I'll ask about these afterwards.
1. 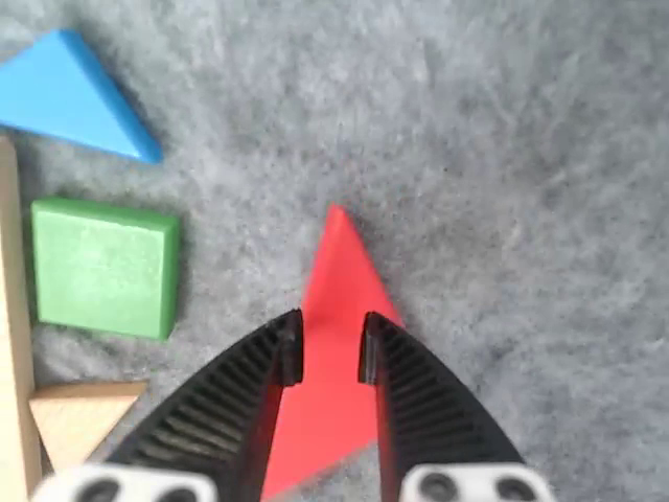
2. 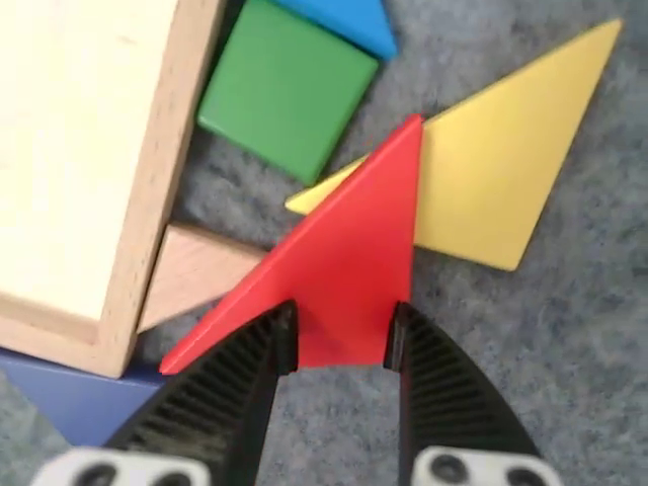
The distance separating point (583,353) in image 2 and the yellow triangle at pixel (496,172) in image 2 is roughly 0.07 m.
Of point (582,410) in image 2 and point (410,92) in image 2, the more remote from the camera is point (582,410) in image 2.
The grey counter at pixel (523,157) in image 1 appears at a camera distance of 0.12 m.
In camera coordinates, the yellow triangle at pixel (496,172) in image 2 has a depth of 0.13 m.
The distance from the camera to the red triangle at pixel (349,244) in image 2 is 0.12 m.
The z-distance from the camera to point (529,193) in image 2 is 0.13 m.
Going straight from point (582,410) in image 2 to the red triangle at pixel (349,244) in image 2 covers 0.10 m.
